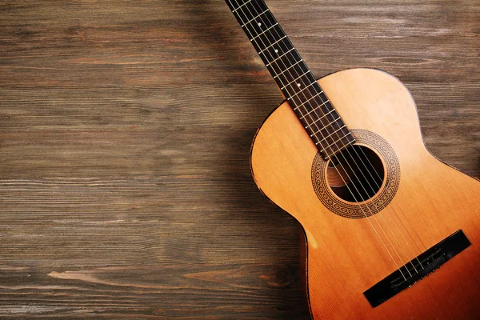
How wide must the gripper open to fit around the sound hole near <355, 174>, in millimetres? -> About 88 mm.
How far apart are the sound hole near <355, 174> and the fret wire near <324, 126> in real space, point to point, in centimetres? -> roughly 9.4 cm
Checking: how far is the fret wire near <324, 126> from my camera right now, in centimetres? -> About 61.5 cm from the camera.
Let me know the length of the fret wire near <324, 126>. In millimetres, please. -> Around 53 mm long.
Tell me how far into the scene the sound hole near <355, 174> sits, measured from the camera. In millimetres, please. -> Maybe 639 mm.
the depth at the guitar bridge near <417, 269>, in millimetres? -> The depth is 605 mm.
